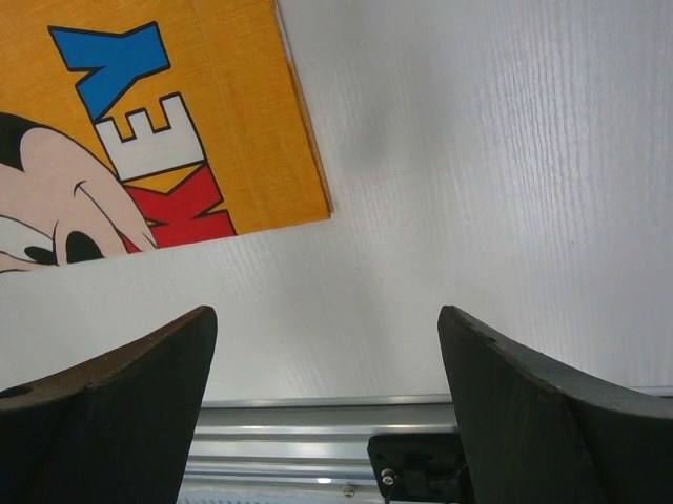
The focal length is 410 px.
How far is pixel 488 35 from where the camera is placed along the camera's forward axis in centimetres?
20.1

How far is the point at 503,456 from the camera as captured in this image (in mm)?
93

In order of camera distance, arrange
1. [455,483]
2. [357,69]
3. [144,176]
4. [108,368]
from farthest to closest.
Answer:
[455,483] → [144,176] → [357,69] → [108,368]

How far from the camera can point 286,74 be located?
0.749 feet

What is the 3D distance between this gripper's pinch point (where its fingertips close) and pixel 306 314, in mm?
155

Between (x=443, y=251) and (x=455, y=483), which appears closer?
(x=443, y=251)

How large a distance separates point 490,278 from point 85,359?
1.191ft

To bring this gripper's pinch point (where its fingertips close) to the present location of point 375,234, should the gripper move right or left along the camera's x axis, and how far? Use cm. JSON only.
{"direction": "right", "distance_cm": 2.9}

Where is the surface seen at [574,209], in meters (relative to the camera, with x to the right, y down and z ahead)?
(0.133, -0.026, 0.228)

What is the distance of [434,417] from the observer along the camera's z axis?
0.316 metres

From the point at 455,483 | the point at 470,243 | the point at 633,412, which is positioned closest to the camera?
the point at 633,412

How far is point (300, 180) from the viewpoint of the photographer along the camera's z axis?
0.833 feet

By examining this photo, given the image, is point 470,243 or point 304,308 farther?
point 304,308

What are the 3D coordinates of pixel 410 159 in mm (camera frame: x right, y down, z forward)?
(42, -55, 236)

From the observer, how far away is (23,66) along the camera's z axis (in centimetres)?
26.2

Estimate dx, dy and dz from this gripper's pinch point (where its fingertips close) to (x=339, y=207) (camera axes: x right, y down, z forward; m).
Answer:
(0.005, -0.050, 0.110)

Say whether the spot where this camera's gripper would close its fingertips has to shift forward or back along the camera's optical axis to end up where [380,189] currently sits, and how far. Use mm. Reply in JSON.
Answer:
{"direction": "forward", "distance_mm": 99}

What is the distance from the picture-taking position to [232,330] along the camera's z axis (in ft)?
1.063

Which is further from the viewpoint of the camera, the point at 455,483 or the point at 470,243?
the point at 455,483

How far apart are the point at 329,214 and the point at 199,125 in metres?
0.098

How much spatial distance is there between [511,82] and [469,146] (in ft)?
0.121

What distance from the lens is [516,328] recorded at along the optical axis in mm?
269

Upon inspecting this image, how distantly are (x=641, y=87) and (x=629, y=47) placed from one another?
20 millimetres

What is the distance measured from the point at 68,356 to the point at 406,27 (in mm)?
399

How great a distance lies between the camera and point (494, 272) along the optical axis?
255 millimetres

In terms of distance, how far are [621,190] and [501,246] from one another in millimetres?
68

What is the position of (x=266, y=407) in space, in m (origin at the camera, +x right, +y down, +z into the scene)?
(-0.061, 0.133, 0.359)
